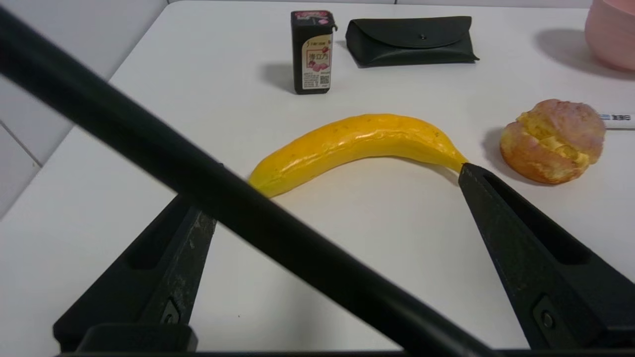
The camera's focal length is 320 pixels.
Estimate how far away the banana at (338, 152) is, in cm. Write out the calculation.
Actual span ≈ 16.9 cm
Edges: (258, 164), (448, 138)
Span in pixels = √((448 - 258)² + (164 - 138)²) = 192 px
Distance = focal length × actual span / span in pixels = 320 × 16.9 / 192 = 28.2 cm
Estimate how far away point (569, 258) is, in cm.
7.9
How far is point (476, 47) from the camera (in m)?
0.46
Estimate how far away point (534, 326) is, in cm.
8.2
